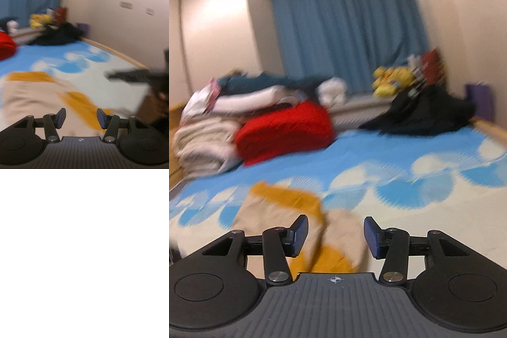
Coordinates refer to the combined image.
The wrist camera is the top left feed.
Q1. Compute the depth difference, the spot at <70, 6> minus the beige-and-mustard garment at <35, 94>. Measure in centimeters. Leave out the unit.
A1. 92.7

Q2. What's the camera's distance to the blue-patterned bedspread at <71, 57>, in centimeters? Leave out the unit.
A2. 84.0

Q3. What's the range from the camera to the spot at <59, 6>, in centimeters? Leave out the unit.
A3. 167.4

